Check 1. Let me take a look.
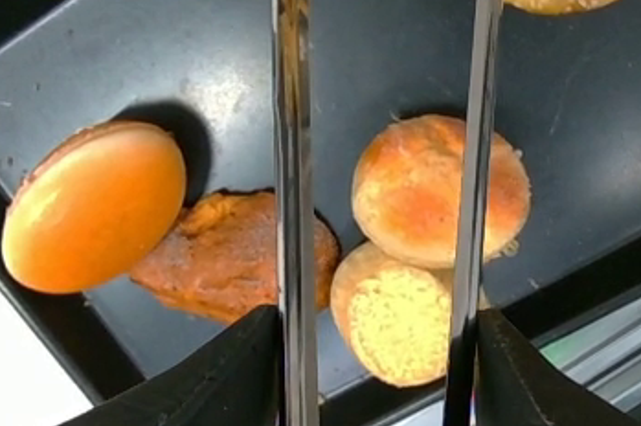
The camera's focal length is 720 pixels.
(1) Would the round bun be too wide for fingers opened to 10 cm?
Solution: No.
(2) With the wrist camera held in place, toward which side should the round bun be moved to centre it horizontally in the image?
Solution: right
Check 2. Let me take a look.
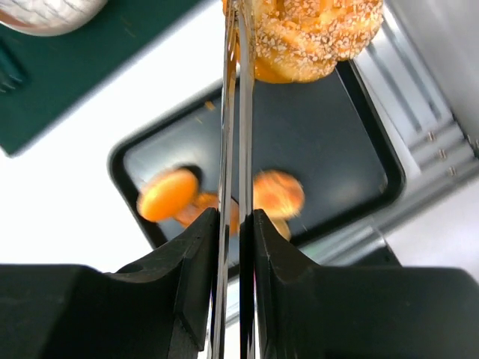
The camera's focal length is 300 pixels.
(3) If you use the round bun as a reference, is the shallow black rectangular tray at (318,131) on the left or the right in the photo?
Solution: right
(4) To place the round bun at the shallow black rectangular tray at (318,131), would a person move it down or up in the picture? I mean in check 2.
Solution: up
